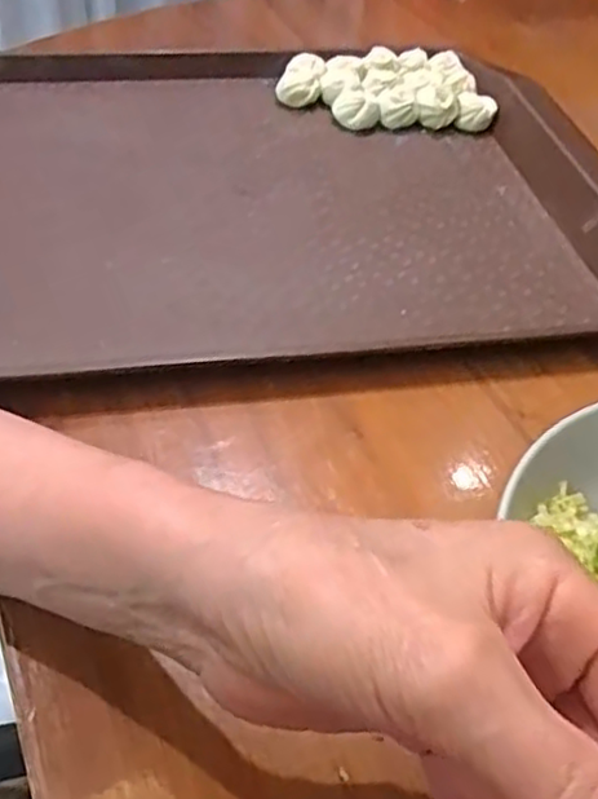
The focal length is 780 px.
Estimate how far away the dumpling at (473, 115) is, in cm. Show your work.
Endpoints: (458, 111), (497, 111)
Actual size ≈ 2.7 cm
Size in pixels = 497 - 458 = 39 px
Distance = focal length * actual size / size in pixels = 780 * 2.7 / 39 = 54.0 cm
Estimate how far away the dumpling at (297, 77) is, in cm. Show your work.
Endpoints: (301, 53), (301, 108)
Actual size ≈ 3.8 cm
Size in pixels = 108 - 53 = 55 px
Distance = focal length * actual size / size in pixels = 780 * 3.8 / 55 = 53.9 cm
